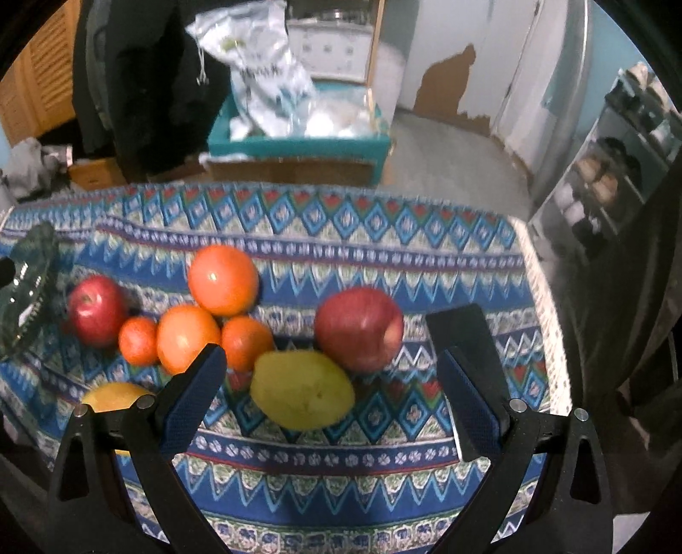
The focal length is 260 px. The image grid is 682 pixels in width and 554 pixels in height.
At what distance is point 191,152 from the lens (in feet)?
2.371

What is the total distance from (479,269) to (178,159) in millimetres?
894

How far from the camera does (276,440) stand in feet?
0.599

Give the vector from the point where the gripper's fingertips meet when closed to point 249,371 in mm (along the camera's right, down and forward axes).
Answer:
(-65, 40, 64)

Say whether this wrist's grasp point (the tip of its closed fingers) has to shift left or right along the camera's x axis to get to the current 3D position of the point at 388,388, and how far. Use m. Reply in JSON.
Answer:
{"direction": "right", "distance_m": 0.052}

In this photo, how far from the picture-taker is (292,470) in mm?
166

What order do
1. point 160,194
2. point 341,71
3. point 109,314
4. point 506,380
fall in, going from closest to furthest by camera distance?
point 109,314
point 506,380
point 160,194
point 341,71

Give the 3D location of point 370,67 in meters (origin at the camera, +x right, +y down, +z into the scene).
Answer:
(0.105, -0.543, 0.521)

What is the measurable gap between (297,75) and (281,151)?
23.8 centimetres

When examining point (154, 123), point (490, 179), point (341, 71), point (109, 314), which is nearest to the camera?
point (109, 314)

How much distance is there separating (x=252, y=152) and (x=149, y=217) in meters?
0.232

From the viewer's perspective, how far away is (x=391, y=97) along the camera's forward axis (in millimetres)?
869

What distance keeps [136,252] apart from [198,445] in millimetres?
222

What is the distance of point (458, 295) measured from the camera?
0.265 m

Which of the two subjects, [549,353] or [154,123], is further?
[154,123]

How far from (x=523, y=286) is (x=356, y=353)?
23.3cm

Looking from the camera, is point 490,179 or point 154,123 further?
point 490,179

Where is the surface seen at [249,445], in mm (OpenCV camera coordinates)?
(-66, 140, 176)

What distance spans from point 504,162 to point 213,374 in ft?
5.505

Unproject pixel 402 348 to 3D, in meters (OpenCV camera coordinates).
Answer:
(0.069, 0.070, 0.237)

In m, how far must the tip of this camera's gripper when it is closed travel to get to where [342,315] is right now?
0.058

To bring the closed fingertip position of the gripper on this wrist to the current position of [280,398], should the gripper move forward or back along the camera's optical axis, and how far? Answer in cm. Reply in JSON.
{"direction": "forward", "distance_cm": 2.8}

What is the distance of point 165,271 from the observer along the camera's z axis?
24.8 cm

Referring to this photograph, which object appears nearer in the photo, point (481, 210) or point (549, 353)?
point (549, 353)

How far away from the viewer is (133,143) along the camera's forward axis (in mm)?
432

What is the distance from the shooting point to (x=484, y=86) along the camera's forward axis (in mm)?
1060

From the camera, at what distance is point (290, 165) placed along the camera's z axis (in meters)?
0.459
